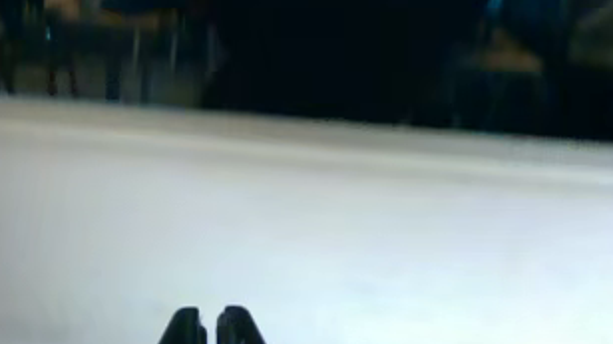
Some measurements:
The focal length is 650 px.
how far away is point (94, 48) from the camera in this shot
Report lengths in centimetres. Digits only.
62.0
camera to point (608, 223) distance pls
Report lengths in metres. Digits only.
0.702
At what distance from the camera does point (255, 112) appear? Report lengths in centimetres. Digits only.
66.3
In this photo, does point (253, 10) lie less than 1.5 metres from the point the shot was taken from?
Yes.
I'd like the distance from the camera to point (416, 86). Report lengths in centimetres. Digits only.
66.4
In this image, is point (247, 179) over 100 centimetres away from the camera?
No.
